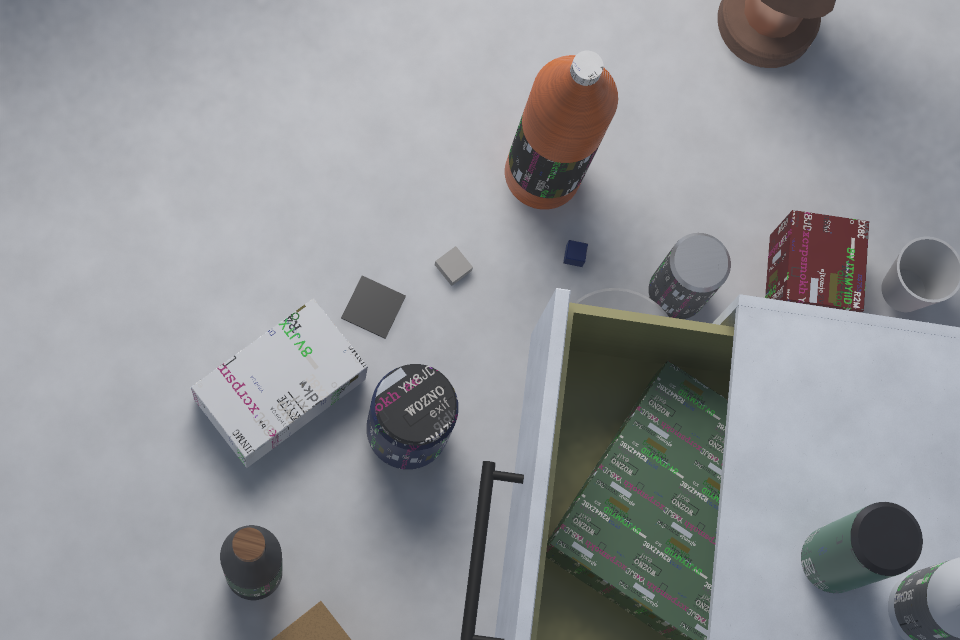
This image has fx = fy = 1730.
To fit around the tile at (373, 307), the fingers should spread 0.2 ft.
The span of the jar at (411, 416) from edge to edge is 0.3 ft.
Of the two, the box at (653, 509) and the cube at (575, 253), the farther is the cube.
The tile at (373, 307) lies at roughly 6.2 ft from the camera.
